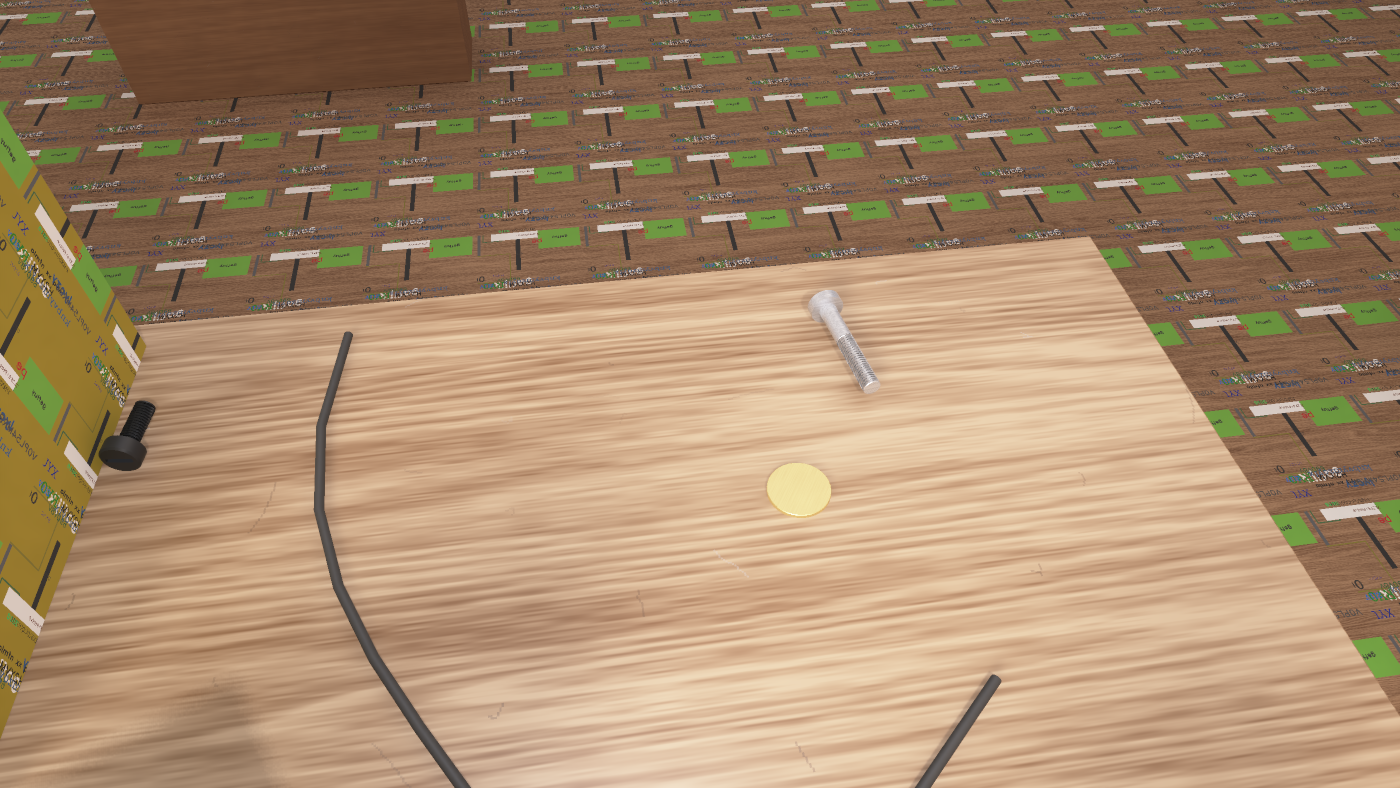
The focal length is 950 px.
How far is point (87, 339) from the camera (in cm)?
37.3
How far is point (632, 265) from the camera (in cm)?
160.0
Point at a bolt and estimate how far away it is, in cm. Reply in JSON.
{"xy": [843, 337], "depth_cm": 41.3}
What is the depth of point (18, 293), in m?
0.33
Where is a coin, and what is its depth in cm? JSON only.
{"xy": [798, 490], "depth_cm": 37.0}
